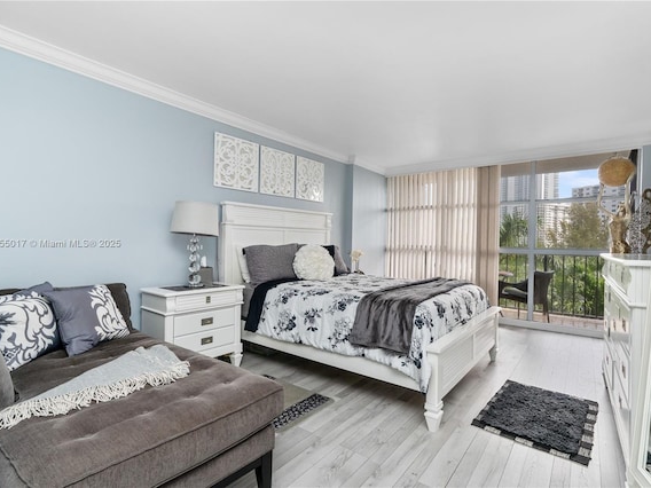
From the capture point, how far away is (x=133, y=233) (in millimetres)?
2952

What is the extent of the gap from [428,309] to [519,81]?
199 centimetres

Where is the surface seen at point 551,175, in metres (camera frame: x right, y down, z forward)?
(3.22, -0.97, 4.69)

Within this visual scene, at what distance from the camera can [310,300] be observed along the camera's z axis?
2907 millimetres

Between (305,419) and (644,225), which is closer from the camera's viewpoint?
(305,419)

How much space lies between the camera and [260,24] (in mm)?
2120

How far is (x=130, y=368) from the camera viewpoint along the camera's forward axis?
163 cm

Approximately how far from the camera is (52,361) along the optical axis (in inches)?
72.4

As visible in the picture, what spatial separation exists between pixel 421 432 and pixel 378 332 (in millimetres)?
672

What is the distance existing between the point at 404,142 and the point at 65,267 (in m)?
3.79

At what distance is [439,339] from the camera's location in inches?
90.0

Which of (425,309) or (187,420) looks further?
(425,309)

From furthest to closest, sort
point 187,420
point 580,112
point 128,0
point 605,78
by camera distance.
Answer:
point 580,112
point 605,78
point 128,0
point 187,420

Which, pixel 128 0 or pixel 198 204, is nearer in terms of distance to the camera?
pixel 128 0

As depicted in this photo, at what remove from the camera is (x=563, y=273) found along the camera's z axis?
4.62 m

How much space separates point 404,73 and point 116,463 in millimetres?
2836

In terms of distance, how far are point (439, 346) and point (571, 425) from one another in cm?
102

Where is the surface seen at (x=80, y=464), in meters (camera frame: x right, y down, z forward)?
(-0.73, 0.66, 1.05)

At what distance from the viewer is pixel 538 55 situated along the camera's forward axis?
2295mm

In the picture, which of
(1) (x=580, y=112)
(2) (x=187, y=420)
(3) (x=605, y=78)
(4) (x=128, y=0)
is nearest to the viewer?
(2) (x=187, y=420)

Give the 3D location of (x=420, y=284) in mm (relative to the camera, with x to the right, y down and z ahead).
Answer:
(927, 397, 3278)

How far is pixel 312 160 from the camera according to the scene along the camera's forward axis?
15.3 feet

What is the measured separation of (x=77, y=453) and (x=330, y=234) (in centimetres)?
406
